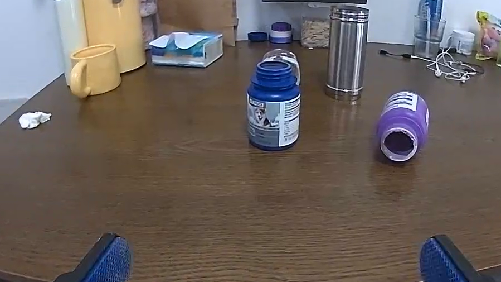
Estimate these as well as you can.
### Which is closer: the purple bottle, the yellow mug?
the purple bottle

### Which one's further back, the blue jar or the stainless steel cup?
The more distant is the stainless steel cup.

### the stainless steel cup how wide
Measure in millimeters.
Something like 58 mm.

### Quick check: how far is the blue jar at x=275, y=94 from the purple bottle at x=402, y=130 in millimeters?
The distance is about 145 mm.

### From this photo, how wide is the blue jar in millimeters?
About 59 mm, judging by the image.

